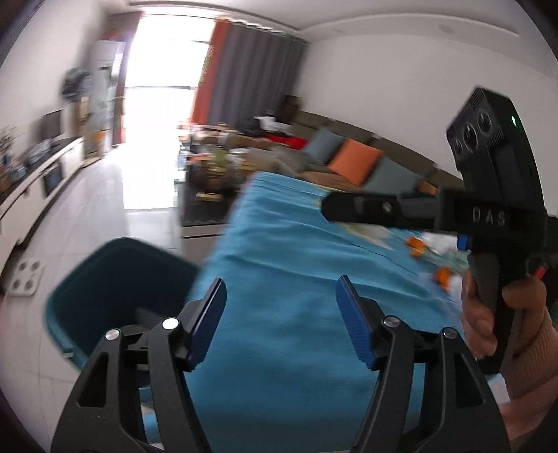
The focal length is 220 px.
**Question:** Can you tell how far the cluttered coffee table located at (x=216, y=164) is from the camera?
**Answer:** 3.5 ft

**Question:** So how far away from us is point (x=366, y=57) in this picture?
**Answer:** 6.6 ft

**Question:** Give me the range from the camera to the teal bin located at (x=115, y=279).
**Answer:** 0.7 ft

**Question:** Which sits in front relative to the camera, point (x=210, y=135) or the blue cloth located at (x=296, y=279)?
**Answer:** the blue cloth located at (x=296, y=279)

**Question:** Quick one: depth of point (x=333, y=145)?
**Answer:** 7.0 ft

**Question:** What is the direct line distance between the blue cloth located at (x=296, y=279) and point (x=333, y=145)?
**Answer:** 7.2 ft

